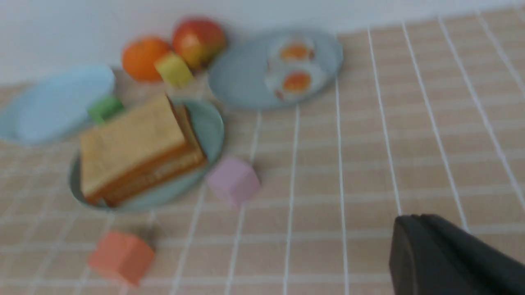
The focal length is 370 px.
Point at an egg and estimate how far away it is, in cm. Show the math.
Location: (292, 82)
Opposite edges: (268, 89), (326, 73)
Span in pixels = √((326 - 268)² + (89 - 73)²) = 60 px
Real span ≈ 7.6 cm
Depth = focal length × real span / span in pixels = 370 × 7.6 / 60 = 46.9 cm
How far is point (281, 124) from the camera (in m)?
0.439
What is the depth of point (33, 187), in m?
0.464
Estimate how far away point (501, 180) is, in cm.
32.2
